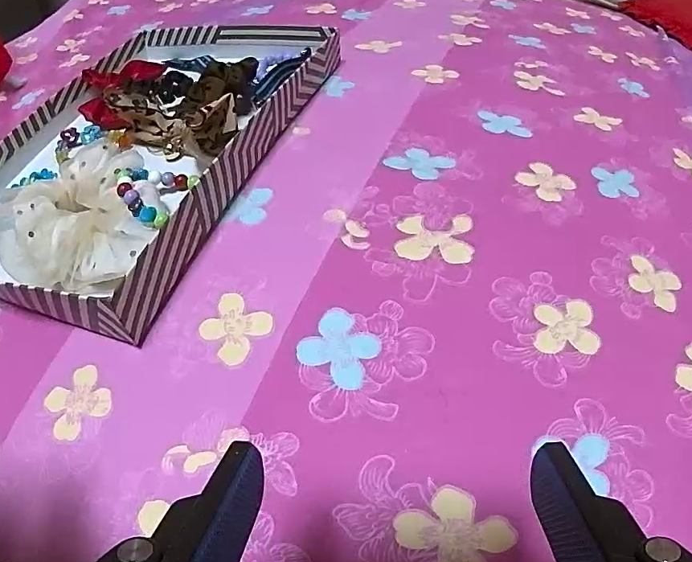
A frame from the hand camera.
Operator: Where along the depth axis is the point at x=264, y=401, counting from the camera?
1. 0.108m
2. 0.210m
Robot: 2. 0.210m
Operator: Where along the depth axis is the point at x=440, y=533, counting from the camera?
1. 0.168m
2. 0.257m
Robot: 1. 0.168m
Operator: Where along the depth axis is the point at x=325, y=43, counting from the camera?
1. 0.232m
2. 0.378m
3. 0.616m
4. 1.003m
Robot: 2. 0.378m
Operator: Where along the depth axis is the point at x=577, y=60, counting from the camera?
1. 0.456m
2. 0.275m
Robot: 1. 0.456m
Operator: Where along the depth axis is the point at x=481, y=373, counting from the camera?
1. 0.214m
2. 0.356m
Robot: 1. 0.214m
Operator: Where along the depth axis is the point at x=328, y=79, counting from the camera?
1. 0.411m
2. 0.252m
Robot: 1. 0.411m
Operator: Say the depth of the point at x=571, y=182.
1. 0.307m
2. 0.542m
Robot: 1. 0.307m
